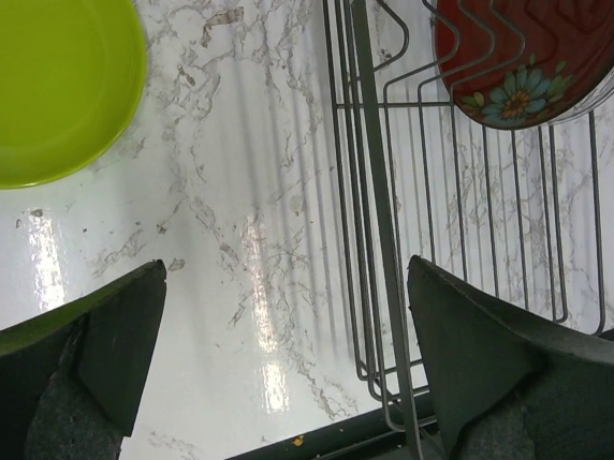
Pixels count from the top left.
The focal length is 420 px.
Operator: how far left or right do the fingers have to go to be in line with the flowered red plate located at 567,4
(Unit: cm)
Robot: About 16 cm to the right, I think.
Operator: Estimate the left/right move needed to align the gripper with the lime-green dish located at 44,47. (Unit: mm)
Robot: 139 mm to the left, roughly.
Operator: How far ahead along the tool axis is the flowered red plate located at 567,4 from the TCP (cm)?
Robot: 16 cm along the approach axis.
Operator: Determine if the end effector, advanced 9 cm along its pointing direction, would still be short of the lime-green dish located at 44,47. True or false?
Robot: true
